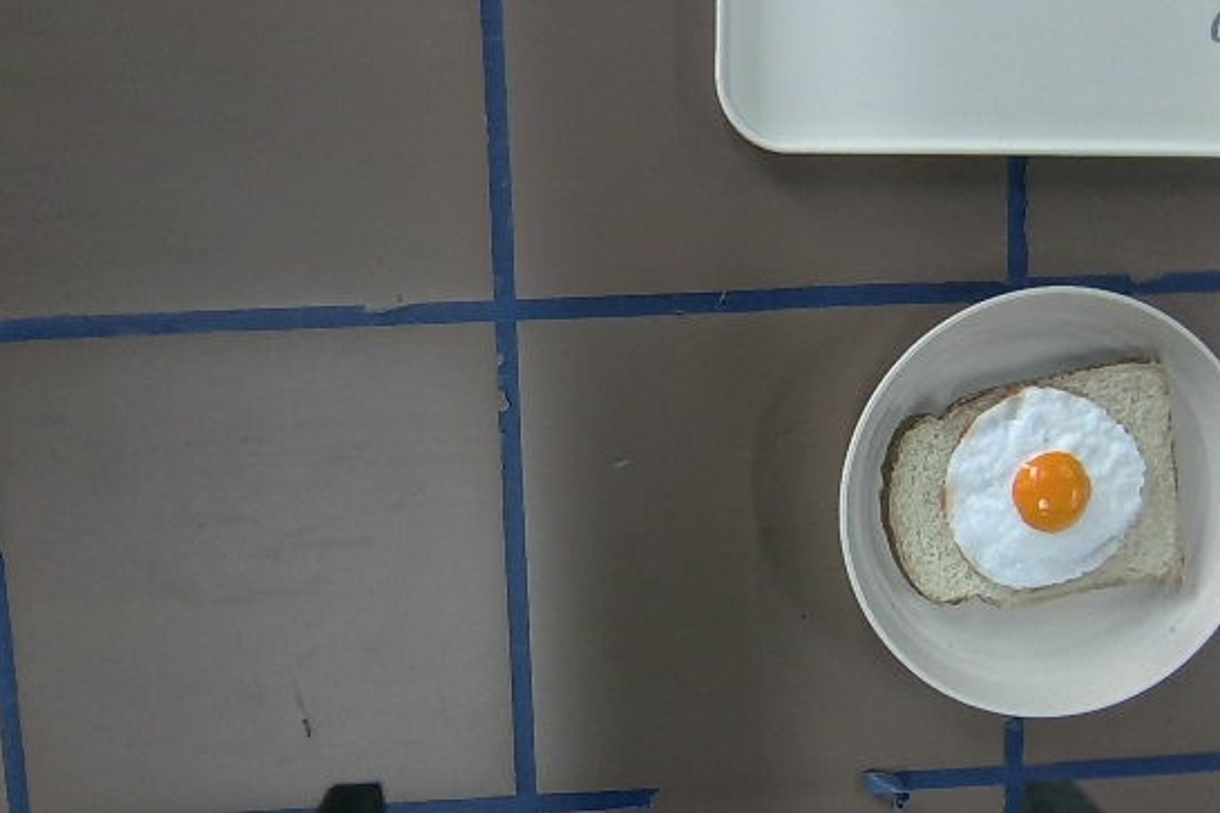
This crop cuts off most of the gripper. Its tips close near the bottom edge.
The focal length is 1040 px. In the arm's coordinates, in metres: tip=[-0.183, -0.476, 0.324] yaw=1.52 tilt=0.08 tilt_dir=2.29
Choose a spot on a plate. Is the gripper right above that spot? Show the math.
Plate: pixel (1084, 651)
Where the gripper would land: (605, 517)
Offset right in the image ≈ 0.229 m
Offset up in the image ≈ -0.069 m
Image right, in the arm's axes = (cos(yaw), sin(yaw)) = (cos(1.52), sin(1.52)) = (0.051, 0.999)
Image up, in the arm's axes = (-sin(yaw), cos(yaw)) = (-0.999, 0.051)
Move = offset right * image right + offset up * image up = 0.229 * (0.051, 0.999) + (-0.069) * (-0.999, 0.051) = (0.081, 0.225) m
New position = tip + move = (-0.183, -0.476) + (0.081, 0.225) = (-0.102, -0.251) m
Length of the move = sqrt(0.081^2 + 0.225^2) = 0.239 m
Lined up (within 0.02 m)? 0.239 >= 0.02, so no
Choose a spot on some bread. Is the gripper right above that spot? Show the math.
Bread: pixel (1129, 389)
Where the gripper would land: (605, 517)
Offset right in the image ≈ 0.241 m
Offset up in the image ≈ 0.056 m
Image right, in the arm's axes = (cos(yaw), sin(yaw)) = (cos(1.52), sin(1.52)) = (0.051, 0.999)
Image up, in the arm's axes = (-sin(yaw), cos(yaw)) = (-0.999, 0.051)
Move = offset right * image right + offset up * image up = 0.241 * (0.051, 0.999) + 0.056 * (-0.999, 0.051) = (-0.044, 0.244) m
New position = tip + move = (-0.183, -0.476) + (-0.044, 0.244) = (-0.227, -0.232) m
Length of the move = sqrt((-0.044)^2 + 0.244^2) = 0.248 m
Lined up (within 0.02 m)? 0.248 >= 0.02, so no
